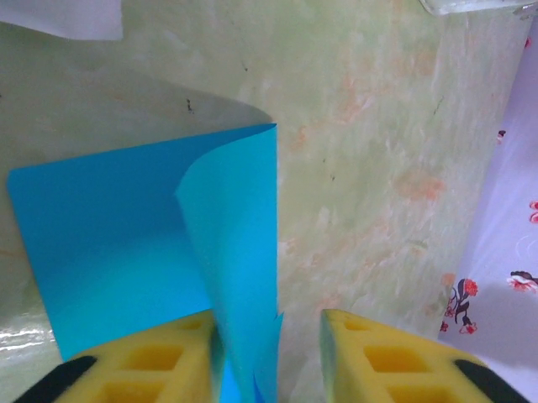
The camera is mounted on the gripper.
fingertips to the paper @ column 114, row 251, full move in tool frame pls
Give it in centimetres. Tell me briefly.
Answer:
5.0 centimetres left, 0.8 centimetres up and 1.3 centimetres forward.
